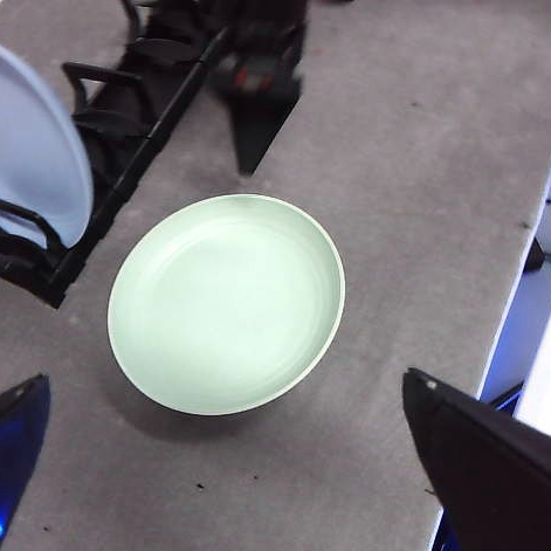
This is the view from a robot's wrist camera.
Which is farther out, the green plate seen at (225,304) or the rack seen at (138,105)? the rack
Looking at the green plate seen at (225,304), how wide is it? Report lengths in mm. about 201 mm
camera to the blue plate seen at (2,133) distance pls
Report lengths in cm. about 48.9 cm
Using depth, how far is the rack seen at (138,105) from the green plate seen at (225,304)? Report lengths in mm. about 259 mm
